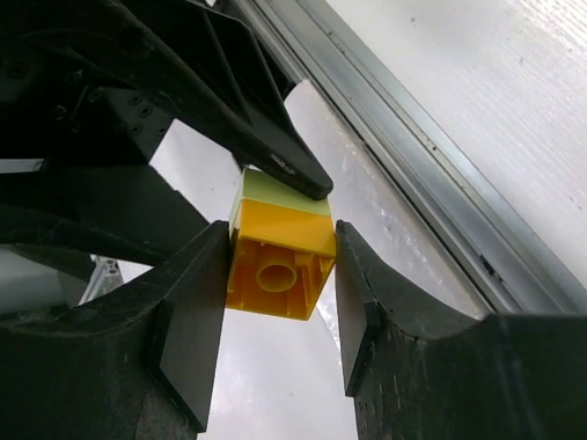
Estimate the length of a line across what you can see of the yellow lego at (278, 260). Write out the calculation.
Physical span ≈ 4.3 cm
Endpoints: (270, 313), (291, 189)
Span in pixels = sqrt((291 - 270)^2 + (313 - 189)^2) = 126 px
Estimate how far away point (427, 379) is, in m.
0.050
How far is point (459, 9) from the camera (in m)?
0.362
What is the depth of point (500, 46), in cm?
33.7
